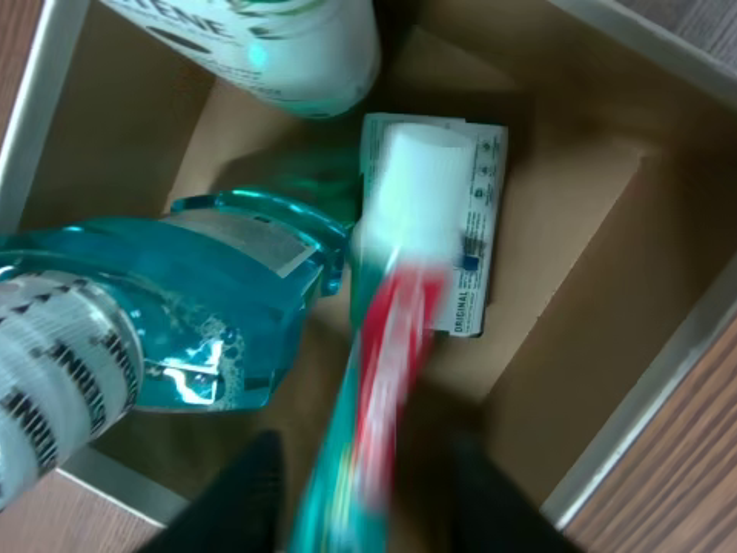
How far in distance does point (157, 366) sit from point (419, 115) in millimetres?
157

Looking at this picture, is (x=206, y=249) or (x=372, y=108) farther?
(x=372, y=108)

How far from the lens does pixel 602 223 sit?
21.5 centimetres

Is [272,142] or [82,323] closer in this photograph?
[82,323]

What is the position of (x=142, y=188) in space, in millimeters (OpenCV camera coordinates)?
(-96, -37, 209)

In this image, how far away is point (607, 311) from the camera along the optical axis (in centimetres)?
17.7

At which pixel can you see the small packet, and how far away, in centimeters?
(482, 231), 19.7 centimeters

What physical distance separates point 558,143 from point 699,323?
0.108m

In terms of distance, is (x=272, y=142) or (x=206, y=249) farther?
(x=272, y=142)

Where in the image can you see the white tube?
[283, 48]

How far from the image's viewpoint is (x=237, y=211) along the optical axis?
0.173 metres

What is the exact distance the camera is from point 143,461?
174 mm

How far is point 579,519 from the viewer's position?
0.253 meters

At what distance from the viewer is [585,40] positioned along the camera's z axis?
0.122 metres

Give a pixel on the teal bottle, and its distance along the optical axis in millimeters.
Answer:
(200, 329), 103 millimeters

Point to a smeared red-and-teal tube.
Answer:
(390, 329)

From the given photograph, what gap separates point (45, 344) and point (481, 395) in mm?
200

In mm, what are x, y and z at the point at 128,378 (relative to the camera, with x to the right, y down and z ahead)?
(-46, 19, 94)

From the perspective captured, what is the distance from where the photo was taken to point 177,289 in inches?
4.22

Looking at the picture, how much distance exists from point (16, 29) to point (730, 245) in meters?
0.296

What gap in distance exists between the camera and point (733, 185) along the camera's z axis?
141 millimetres
